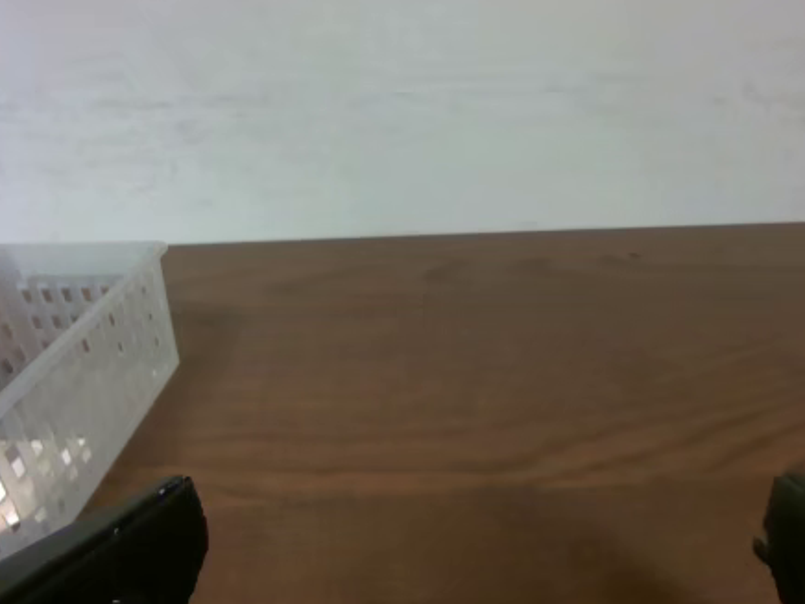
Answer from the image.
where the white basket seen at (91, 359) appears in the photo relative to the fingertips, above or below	above
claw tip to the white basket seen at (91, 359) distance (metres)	0.290
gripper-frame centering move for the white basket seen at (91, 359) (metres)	0.198 left / 0.082 down
